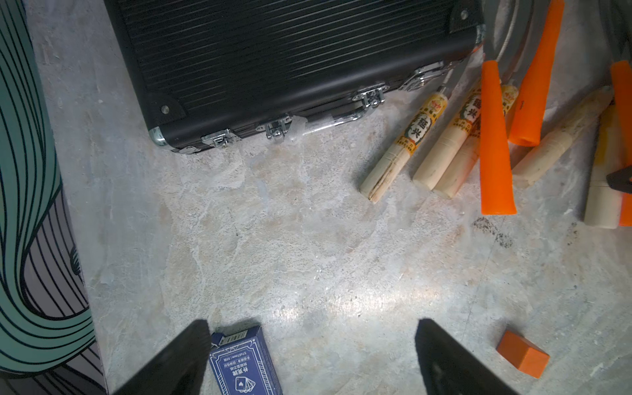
To aim straight at the black case near column 231, row 66, how far up or down in the gripper frame should the gripper travel? Use a full sentence.
In end-effector coordinates, the vertical delta from the gripper's pointing axis to the black case near column 231, row 66 is 9.8 cm up.
How far to go forward till I'm level with the black case near column 231, row 66? Use a full sentence.
The approach depth from the fingertips to the black case near column 231, row 66 is about 14.5 cm.
What vertical offset, in the gripper frame, lies between the small orange cube near column 523, row 354 and the gripper's approach axis? Use a full sentence.
The end-effector-frame vertical offset from the gripper line to the small orange cube near column 523, row 354 comes out to 17.2 cm down.
How far do the fingertips need to slide left or right to match up with the small orange cube near column 523, row 354? Use a full sentence.
For the fingers to line up with the small orange cube near column 523, row 354, the hand should shift 24.2 cm to the right.
